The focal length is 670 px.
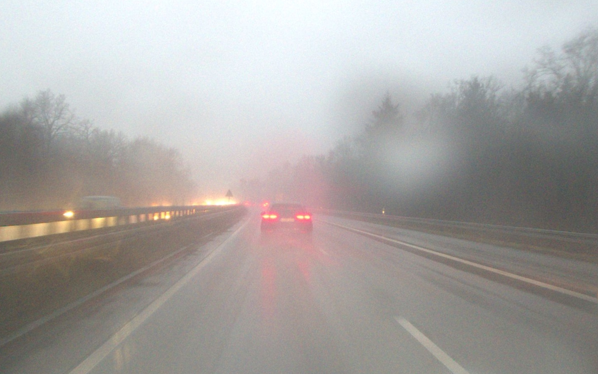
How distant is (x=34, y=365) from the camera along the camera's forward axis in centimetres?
641

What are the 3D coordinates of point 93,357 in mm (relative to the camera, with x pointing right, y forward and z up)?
(-2019, 6569, -1601)

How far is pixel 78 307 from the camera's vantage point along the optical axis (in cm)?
937

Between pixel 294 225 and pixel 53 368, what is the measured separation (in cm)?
1679

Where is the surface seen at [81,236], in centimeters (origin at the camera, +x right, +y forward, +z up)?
(-424, 1307, -91)

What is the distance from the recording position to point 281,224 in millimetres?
22643

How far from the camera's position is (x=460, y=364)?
6.50m

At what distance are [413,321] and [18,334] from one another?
484 cm

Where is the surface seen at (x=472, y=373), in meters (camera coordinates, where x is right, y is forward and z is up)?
(1.62, 6.28, -1.67)

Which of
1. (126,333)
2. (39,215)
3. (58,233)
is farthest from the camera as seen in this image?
(58,233)

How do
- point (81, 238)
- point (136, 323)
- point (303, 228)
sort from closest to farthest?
1. point (136, 323)
2. point (81, 238)
3. point (303, 228)

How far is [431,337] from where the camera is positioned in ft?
26.0

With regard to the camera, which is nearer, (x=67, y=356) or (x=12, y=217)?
(x=67, y=356)

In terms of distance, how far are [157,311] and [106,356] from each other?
275cm

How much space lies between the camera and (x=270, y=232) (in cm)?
2264

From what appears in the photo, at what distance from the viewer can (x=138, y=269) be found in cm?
1395

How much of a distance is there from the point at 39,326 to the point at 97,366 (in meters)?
1.59

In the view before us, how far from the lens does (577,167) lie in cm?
7318

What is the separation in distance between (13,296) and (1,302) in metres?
0.48

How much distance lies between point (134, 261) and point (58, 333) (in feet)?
19.2

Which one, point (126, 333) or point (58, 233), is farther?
point (58, 233)

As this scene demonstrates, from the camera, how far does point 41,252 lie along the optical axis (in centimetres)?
974

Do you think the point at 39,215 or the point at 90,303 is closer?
the point at 90,303
